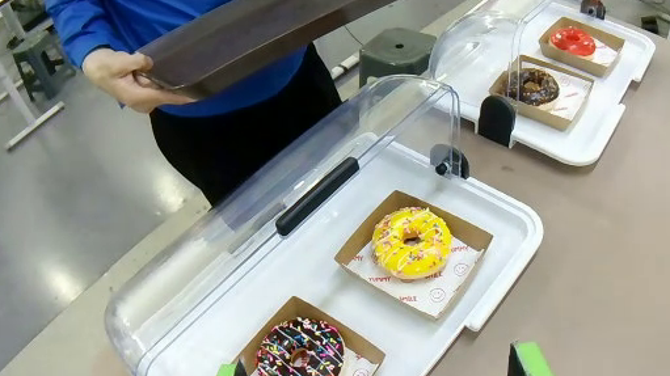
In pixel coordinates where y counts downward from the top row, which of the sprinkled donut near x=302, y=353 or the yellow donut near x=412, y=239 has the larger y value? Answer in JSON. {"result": "the sprinkled donut"}
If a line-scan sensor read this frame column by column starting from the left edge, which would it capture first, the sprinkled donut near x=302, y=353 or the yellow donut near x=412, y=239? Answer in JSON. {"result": "the sprinkled donut"}
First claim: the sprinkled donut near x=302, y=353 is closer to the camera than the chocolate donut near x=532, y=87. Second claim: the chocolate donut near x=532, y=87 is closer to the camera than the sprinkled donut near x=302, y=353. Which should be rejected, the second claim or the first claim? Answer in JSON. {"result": "the second claim"}
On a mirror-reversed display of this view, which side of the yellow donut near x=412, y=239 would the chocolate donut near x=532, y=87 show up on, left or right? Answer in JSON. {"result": "left"}
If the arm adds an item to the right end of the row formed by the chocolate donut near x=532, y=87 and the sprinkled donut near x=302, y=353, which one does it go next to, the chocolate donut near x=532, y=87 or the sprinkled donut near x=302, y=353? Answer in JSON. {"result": "the chocolate donut"}
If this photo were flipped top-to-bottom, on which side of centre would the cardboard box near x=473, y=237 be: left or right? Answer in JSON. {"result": "right"}
